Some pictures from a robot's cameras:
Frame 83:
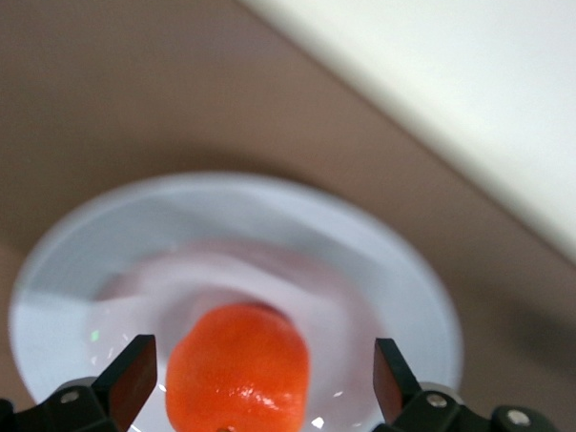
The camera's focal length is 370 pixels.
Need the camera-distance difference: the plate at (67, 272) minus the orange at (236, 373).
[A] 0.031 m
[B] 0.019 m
[A] 0.031 m
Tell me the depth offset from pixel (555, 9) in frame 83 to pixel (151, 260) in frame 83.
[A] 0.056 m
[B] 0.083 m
[A] 0.056 m
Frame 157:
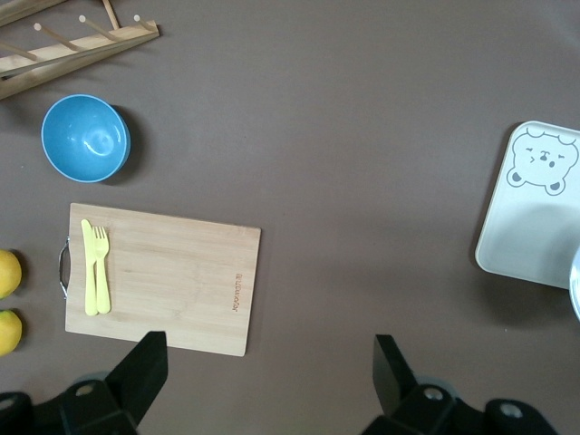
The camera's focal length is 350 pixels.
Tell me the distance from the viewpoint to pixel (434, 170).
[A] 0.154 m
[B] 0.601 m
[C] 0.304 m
[B] 0.601 m
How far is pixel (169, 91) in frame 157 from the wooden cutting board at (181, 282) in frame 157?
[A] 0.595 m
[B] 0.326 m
[B] 0.326 m
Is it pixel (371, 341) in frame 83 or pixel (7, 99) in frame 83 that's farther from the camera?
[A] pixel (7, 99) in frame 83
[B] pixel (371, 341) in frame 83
[B] pixel (371, 341) in frame 83
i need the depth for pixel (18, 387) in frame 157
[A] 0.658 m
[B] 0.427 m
[A] 0.658 m
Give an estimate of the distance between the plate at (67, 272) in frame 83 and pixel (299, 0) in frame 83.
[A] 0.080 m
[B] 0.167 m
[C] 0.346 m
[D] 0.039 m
[B] 0.167 m
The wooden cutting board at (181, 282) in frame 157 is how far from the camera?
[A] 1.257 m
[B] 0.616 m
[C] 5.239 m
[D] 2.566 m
[B] 0.616 m
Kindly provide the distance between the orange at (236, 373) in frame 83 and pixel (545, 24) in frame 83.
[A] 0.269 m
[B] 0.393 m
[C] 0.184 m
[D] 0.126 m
[C] 0.184 m
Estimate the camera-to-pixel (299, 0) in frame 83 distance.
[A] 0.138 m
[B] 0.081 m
[A] 0.138 m
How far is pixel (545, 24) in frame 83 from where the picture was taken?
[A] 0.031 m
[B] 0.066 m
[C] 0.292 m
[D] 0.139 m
[D] 0.139 m
